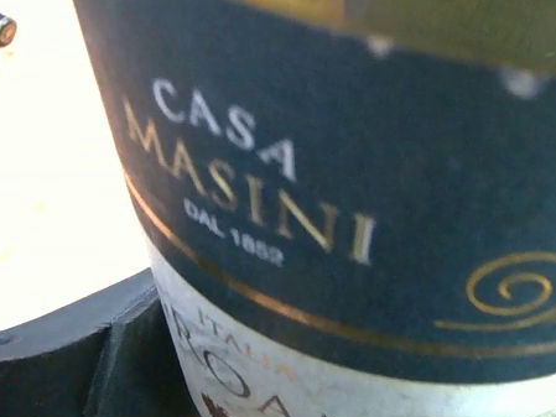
[request] Which is closer to where the photo was taken from, the spot at pixel (228, 342) or the spot at pixel (51, 50)?
[reply] The spot at pixel (228, 342).
[request] Which is closer to where the photo was taken from, the spot at pixel (263, 102) or the spot at pixel (31, 166)?
[reply] The spot at pixel (263, 102).
[request] What depth does the camera see the spot at pixel (462, 239) at in centimeters? Round it. Spell it out.
[reply] Five centimetres.
[request] How far is the spot at pixel (462, 239) away from the spot at pixel (348, 26) in centimeters? Round it. Spell it out.
[reply] Two centimetres.
[request] Can you tell how far the spot at pixel (348, 26) is from the camera in centimeters? Round it. Spell it out.
[reply] Four centimetres.
